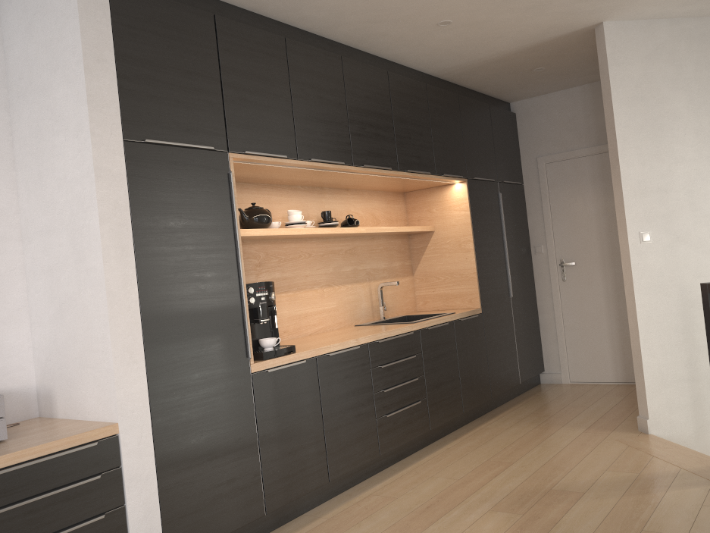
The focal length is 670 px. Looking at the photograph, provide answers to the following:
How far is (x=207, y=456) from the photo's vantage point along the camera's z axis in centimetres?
303

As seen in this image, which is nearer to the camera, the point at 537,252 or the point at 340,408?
the point at 340,408

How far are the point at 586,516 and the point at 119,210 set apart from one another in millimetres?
2506

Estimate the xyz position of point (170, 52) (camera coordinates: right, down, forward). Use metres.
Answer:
(-0.85, -0.98, 3.06)

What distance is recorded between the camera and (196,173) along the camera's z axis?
3127 millimetres

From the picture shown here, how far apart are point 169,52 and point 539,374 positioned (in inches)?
184

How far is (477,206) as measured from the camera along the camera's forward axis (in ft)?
18.1

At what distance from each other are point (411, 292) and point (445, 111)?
153cm

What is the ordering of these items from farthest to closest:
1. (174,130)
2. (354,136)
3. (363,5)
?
1. (354,136)
2. (363,5)
3. (174,130)

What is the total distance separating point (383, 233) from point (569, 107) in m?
2.31

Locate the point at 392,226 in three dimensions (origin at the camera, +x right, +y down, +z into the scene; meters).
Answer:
(0.31, -0.33, 5.56)

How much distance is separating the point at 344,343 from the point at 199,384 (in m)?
1.10

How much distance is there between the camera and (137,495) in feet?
8.94

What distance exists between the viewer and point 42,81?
287 centimetres

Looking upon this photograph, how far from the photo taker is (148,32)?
117 inches

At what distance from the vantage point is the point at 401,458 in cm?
438

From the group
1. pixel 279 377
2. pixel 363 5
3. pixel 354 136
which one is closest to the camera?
pixel 279 377

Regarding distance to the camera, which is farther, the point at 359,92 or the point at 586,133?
the point at 586,133

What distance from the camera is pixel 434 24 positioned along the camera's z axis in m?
4.10

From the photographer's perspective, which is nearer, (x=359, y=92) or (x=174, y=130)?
(x=174, y=130)

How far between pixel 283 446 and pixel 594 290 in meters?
3.72

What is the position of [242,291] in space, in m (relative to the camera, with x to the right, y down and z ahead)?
(-0.55, 0.12, 3.29)

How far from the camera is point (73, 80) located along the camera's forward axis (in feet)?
9.00
